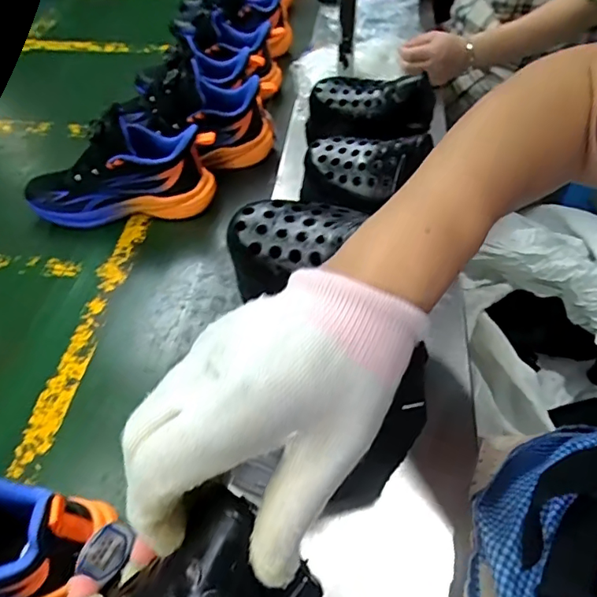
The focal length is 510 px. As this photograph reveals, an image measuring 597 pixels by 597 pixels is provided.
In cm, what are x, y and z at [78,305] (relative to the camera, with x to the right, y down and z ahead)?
(-27.2, 0.9, 63.5)

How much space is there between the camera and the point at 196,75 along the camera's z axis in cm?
71.5

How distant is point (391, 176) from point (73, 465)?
0.408 m

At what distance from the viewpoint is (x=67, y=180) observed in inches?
26.37

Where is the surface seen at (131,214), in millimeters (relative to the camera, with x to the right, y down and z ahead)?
(-233, -117, 717)

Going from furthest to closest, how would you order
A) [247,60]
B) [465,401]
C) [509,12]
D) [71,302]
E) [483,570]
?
1. [509,12]
2. [247,60]
3. [71,302]
4. [465,401]
5. [483,570]

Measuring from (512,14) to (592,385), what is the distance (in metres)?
0.793

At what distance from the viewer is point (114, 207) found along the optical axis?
0.691 metres

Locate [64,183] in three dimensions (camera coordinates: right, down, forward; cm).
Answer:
(-30.7, -15.0, 67.2)

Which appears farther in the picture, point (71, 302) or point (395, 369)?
point (71, 302)

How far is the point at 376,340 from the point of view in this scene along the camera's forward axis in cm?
19.6

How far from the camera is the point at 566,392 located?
3.293 ft

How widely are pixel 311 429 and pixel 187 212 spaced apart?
561mm

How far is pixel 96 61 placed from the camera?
1107 millimetres

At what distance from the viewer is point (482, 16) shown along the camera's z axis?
1.082 m

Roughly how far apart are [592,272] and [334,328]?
2.889 feet

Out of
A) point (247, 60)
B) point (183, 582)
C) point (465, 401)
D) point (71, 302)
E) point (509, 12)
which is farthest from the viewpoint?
point (509, 12)

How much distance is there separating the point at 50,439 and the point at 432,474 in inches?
14.27

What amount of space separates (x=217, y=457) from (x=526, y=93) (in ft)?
0.856

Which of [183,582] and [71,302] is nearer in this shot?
[183,582]

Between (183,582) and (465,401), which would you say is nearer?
(183,582)

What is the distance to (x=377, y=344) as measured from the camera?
19.6 cm

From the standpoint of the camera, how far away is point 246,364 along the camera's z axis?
7.12 inches
